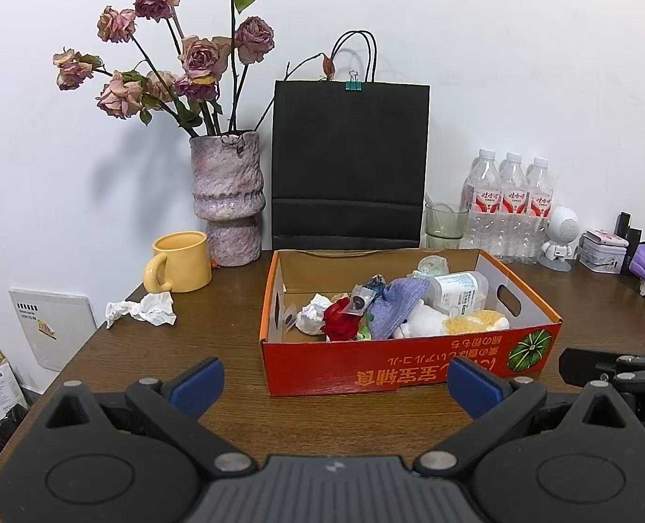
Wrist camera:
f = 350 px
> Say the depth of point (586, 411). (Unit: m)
I'd say 0.063 m.
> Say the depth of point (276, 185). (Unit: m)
I'd say 0.566 m.
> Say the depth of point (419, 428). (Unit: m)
I'd say 0.291 m.
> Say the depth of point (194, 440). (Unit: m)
I'd say 0.064 m.
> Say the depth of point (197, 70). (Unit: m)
I'd say 0.409 m.
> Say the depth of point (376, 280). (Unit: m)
I'd say 0.455 m.
